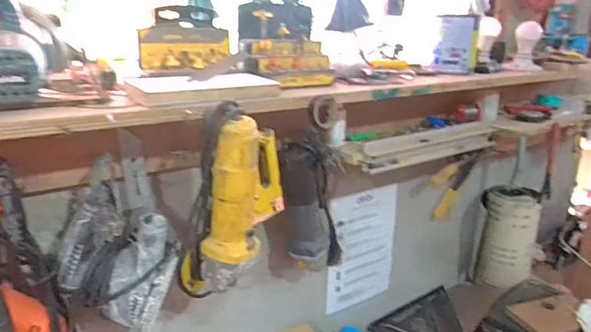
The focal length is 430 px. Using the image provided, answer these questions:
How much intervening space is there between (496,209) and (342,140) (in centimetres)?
57.5

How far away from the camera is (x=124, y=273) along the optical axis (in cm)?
57.5

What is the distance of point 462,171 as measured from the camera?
42.21 inches

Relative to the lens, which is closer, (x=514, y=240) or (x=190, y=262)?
(x=190, y=262)

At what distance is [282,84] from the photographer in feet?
2.305

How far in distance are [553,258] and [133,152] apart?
1328mm

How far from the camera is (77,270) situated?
578mm

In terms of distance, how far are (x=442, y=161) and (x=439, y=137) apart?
18.2 cm

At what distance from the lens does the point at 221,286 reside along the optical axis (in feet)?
2.052

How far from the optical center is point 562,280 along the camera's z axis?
1.206 m

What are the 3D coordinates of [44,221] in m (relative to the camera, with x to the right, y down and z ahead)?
(-0.351, 0.077, 0.604)

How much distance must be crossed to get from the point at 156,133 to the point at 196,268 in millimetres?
213

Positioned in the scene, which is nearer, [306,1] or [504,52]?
[306,1]

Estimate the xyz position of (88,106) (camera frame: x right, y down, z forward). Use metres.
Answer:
(-0.257, -0.074, 0.537)

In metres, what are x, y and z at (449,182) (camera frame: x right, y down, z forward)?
(0.383, 0.041, 1.087)

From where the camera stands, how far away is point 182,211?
0.712 metres

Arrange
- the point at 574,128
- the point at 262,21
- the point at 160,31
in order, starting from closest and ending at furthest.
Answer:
the point at 160,31 → the point at 262,21 → the point at 574,128

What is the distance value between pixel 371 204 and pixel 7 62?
75.1 centimetres

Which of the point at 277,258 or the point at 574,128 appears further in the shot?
the point at 574,128

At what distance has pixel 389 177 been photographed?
1019 millimetres

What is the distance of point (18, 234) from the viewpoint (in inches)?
20.69

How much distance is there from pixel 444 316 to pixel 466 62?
0.618m

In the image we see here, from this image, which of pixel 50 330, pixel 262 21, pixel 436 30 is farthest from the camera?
pixel 436 30
